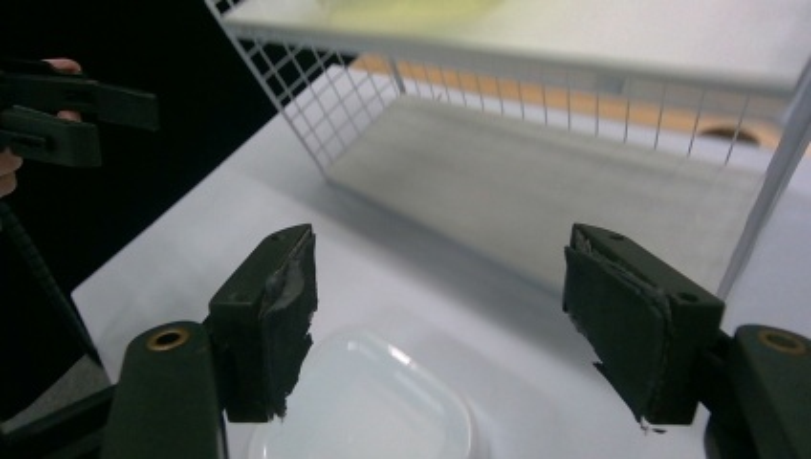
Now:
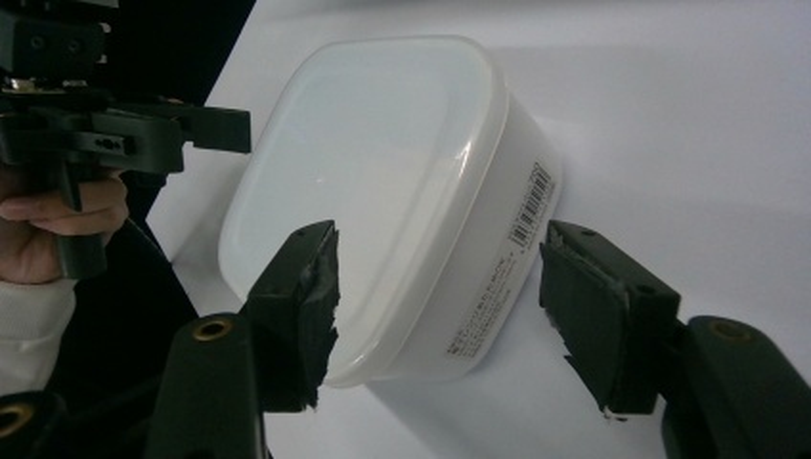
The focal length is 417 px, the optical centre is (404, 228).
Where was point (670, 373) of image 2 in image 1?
on the gripper
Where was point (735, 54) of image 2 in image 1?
[494, 361]
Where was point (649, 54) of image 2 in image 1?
[465, 343]
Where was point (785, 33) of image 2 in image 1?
[510, 360]
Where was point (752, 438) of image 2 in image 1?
on the gripper
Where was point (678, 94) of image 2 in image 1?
[470, 370]
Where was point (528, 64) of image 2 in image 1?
[413, 318]
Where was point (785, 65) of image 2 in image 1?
[507, 376]
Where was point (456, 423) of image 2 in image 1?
out of view
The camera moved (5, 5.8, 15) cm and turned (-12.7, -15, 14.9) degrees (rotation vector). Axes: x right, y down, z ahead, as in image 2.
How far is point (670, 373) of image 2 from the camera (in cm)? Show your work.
In image 1: it moves with the camera, so can't triangulate
Estimated depth ≈ 6.3 cm
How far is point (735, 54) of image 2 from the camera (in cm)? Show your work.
In image 1: (494, 361)
Lens distortion: small
Corrected for the turn = (494, 361) rotated by (12.7, 15, -14.9) degrees = (633, 230)
Parallax in y = 230 − 54 = 176 px
Pixels from centre = 230 − 228 = 2 px
Depth = (focal length × move down − pixels from centre × move ahead) ÷ parallax = (417 × 5.8 − 2 × 15) ÷ 176 = (2418.6 − 30) ÷ 176 = 2388.6 ÷ 176 = 13.6 cm
